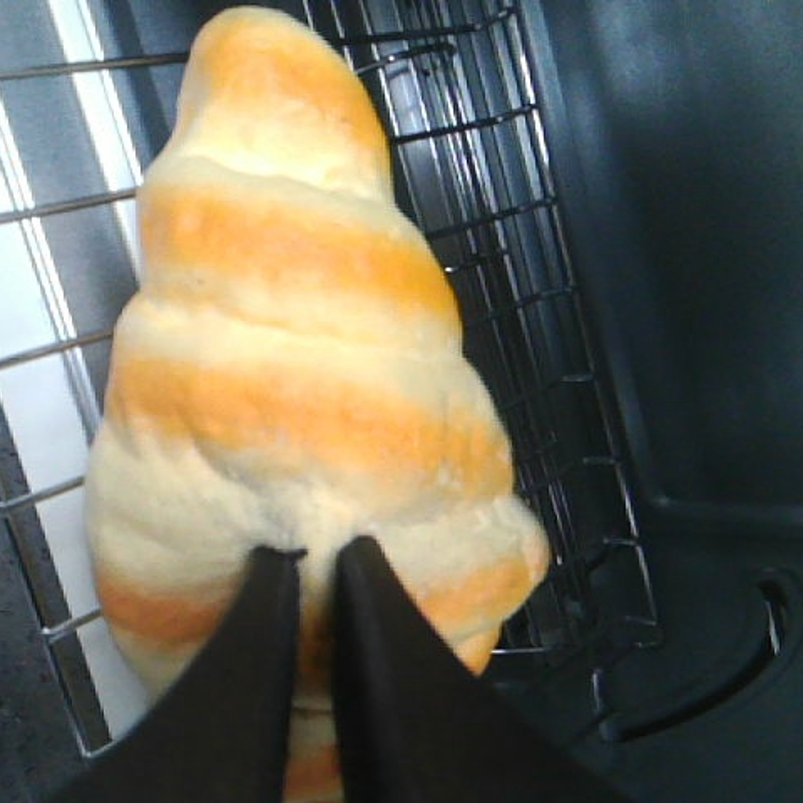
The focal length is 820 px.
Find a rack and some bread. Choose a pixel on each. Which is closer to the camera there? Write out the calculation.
Rack: pixel (519, 253), depth ≈ 28.8 cm
Bread: pixel (286, 337), depth ≈ 11.8 cm
Depths: 11.8 < 28.8
Closer to the camera: bread
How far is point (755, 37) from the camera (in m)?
0.267
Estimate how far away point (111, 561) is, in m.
0.120
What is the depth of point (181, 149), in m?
0.136
